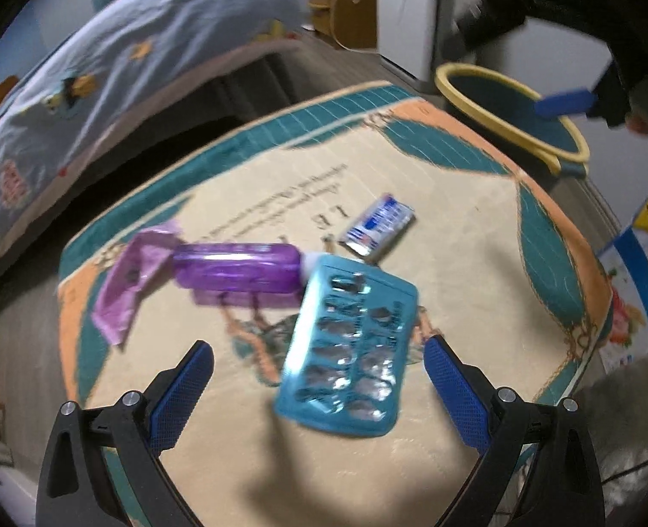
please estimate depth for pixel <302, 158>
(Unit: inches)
9.3in
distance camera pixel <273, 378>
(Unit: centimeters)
14.7cm
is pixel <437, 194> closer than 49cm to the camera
Yes
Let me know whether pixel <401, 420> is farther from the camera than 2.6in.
Yes
